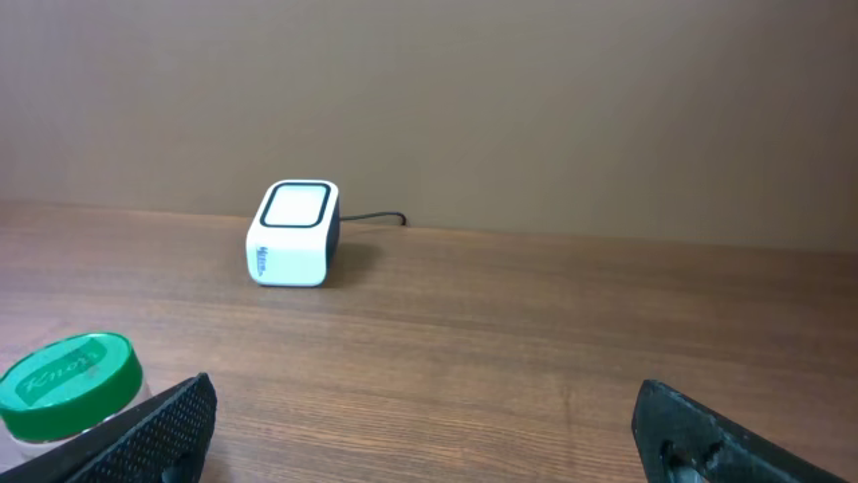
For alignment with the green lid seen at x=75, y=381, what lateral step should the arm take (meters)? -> left by 0.197 meters
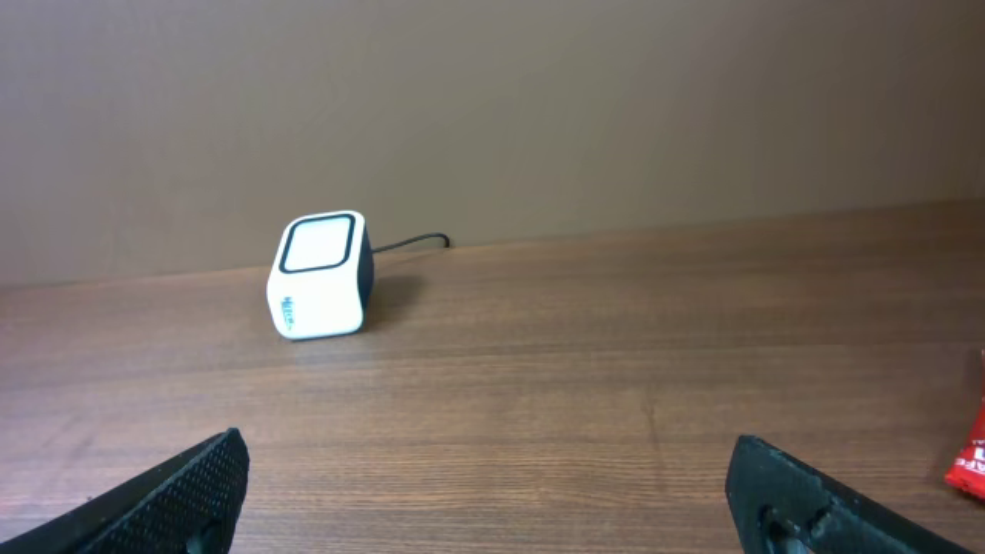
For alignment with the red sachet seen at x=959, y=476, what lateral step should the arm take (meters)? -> right by 0.257 meters
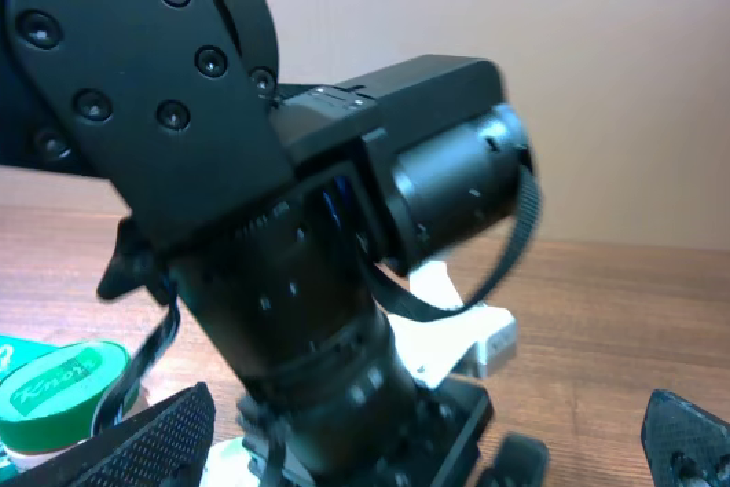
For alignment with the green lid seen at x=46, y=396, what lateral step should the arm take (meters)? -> left by 0.207 meters
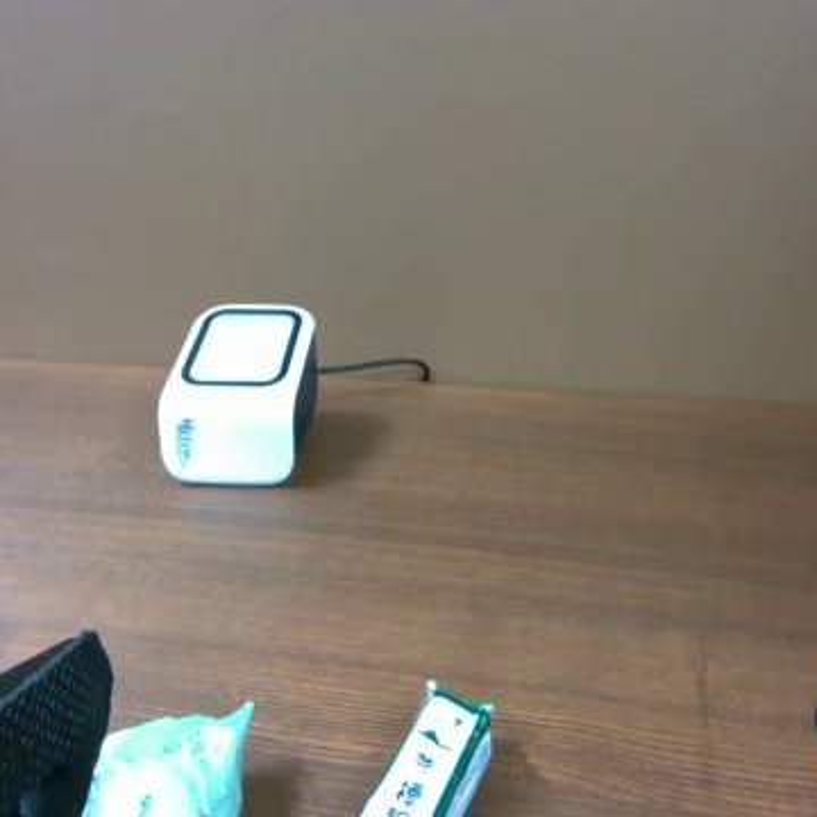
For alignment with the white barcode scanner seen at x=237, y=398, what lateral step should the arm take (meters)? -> left by 0.151 meters
